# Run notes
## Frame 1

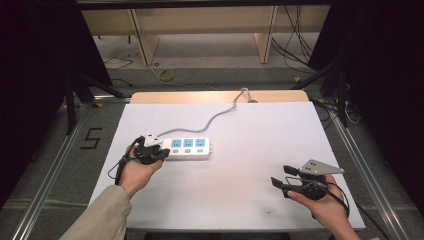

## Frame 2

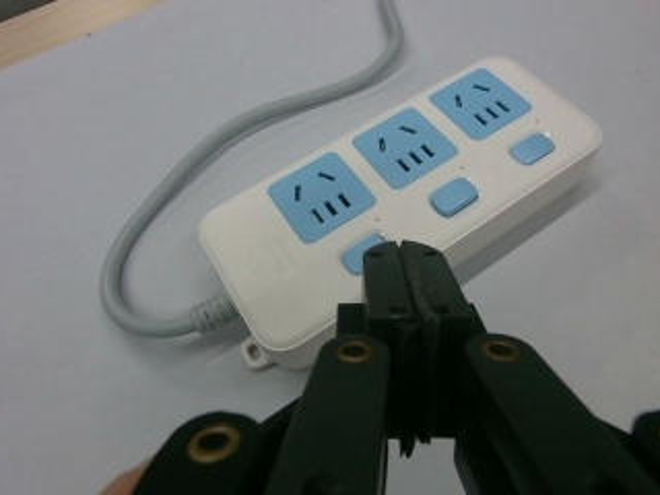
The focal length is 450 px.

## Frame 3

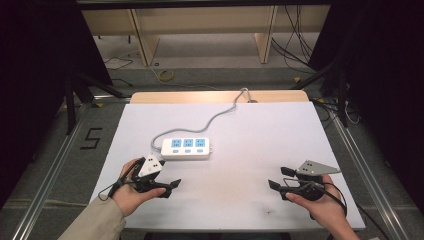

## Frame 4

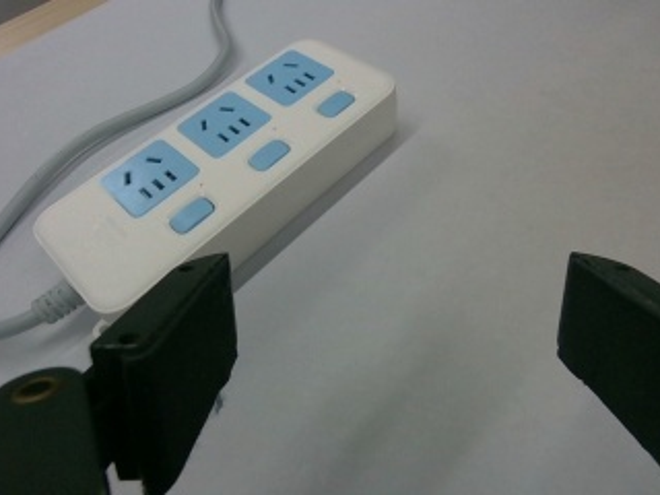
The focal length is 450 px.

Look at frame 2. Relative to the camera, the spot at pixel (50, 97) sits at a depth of 28 cm.
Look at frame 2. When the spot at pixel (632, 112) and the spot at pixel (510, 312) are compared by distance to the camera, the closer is the spot at pixel (510, 312).
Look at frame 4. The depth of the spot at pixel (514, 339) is 17 cm.
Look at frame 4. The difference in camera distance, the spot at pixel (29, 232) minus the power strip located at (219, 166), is 4 cm.
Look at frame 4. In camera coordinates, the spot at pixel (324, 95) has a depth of 22 cm.
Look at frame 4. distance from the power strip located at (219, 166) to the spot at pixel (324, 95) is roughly 6 cm
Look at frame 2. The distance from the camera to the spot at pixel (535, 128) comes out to 19 cm.
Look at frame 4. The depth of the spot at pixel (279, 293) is 20 cm.
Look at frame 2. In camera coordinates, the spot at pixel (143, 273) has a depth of 21 cm.
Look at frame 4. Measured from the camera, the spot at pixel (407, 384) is 17 cm away.
